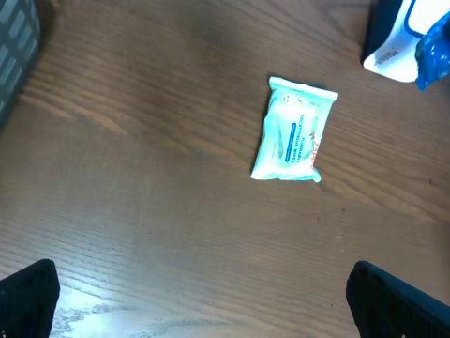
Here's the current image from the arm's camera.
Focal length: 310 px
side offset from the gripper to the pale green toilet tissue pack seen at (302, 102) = right: 122 mm
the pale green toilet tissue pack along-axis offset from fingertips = 294 mm
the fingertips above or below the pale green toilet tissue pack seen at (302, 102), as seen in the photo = below
